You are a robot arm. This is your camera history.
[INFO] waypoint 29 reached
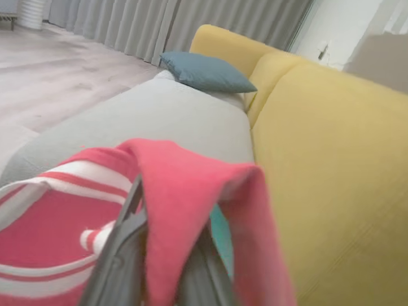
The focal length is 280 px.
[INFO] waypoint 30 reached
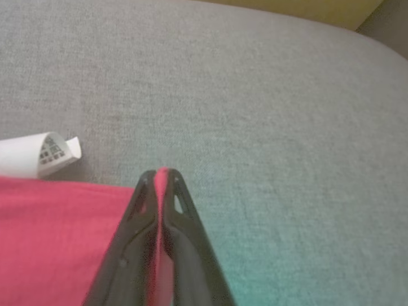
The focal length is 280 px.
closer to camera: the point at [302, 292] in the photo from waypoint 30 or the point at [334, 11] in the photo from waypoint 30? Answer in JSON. {"answer": "point at [302, 292] in the photo from waypoint 30"}
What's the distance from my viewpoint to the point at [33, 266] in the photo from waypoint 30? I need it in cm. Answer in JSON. {"answer_cm": 9}
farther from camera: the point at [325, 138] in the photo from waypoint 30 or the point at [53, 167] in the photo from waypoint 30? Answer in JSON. {"answer": "point at [325, 138] in the photo from waypoint 30"}
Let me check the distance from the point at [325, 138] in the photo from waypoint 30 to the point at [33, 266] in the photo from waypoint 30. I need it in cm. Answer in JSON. {"answer_cm": 17}
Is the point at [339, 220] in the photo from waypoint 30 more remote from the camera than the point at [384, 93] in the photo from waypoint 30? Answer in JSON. {"answer": false}
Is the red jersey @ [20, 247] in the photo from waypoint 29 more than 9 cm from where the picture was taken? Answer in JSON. {"answer": true}
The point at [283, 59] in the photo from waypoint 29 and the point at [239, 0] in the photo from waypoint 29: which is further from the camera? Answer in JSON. {"answer": "point at [239, 0] in the photo from waypoint 29"}
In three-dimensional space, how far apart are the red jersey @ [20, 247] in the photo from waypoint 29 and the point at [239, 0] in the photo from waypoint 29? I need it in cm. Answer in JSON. {"answer_cm": 364}
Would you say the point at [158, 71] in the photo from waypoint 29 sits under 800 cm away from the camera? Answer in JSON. {"answer": true}
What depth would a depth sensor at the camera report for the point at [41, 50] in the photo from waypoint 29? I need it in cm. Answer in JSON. {"answer_cm": 227}
